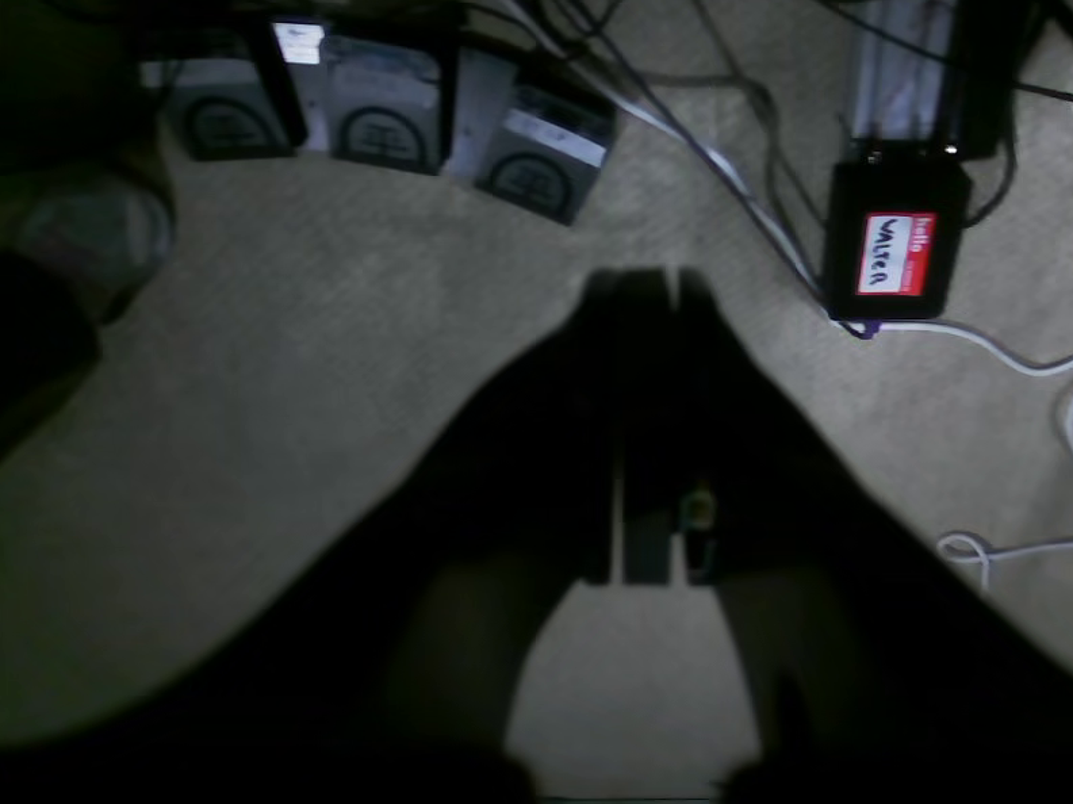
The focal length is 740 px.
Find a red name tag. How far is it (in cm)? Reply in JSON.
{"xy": [895, 248], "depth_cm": 57.4}
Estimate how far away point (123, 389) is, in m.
0.787
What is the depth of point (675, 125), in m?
0.603
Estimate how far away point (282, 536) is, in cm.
92.7
